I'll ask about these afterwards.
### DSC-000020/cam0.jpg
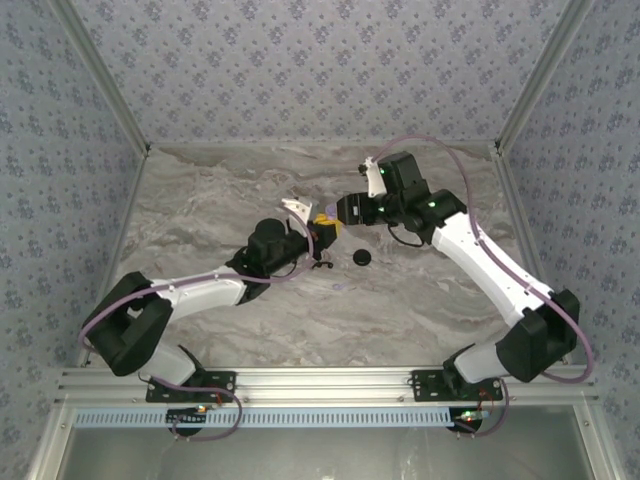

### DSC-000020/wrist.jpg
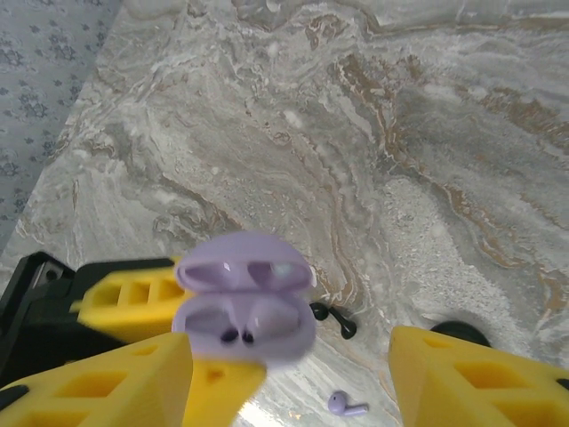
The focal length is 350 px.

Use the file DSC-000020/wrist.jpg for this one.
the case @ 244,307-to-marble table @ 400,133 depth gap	8.9 in
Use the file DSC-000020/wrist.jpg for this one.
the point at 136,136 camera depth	20.1 in
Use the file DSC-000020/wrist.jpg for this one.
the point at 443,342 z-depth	3.1 in
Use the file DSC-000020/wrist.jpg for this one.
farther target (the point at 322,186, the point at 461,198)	the point at 322,186
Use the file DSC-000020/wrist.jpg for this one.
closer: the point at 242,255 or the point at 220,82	the point at 242,255
